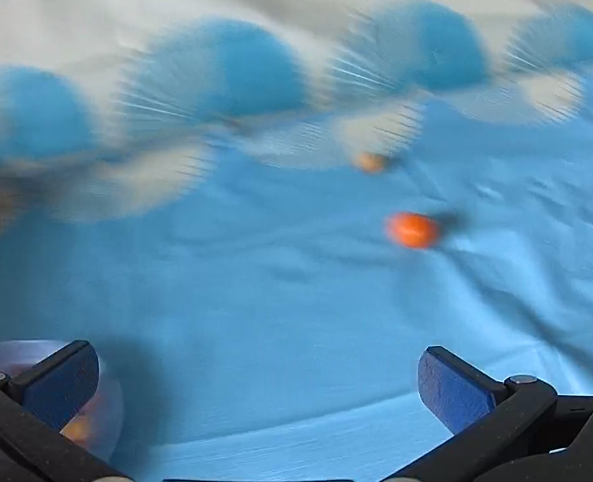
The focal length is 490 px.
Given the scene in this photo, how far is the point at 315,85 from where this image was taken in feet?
2.225

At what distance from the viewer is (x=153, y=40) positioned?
23.90 inches

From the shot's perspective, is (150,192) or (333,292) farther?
(150,192)

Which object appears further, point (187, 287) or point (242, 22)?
point (242, 22)

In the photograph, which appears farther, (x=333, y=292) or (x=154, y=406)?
(x=333, y=292)

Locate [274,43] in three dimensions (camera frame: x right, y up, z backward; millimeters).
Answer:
(-27, 271, -639)

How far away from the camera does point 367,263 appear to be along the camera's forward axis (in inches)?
18.58

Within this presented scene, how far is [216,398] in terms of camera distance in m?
0.371

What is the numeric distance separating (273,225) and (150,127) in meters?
0.256

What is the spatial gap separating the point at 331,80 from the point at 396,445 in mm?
517

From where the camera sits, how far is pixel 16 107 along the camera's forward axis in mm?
601

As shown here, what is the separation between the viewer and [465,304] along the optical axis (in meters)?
0.411

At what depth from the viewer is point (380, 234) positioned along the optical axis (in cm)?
50.1

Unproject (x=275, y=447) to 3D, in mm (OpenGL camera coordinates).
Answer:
(-13, -147, -330)

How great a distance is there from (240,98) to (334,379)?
1.431ft

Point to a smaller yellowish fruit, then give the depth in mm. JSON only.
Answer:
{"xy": [370, 160], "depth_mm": 576}

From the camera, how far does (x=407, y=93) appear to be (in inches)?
27.72

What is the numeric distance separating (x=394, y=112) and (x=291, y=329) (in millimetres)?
393
